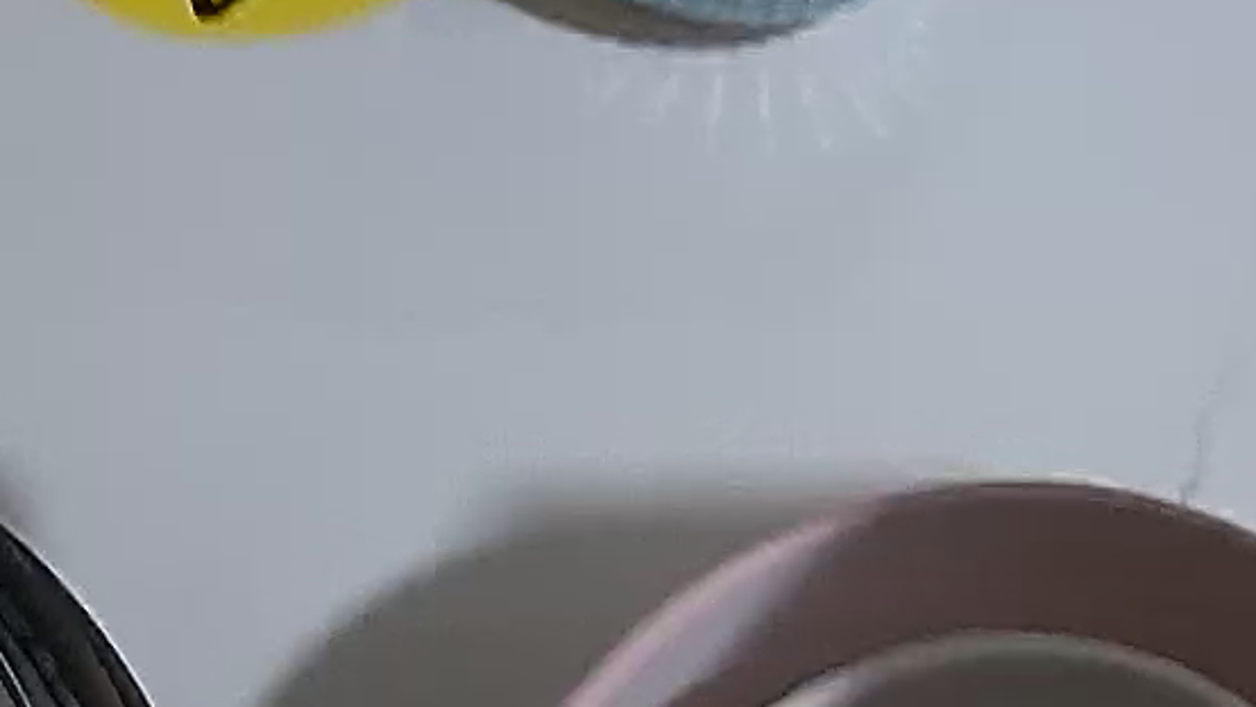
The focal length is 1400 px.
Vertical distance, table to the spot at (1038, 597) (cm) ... 8
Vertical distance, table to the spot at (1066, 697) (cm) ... 7
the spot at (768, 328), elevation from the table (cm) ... 0
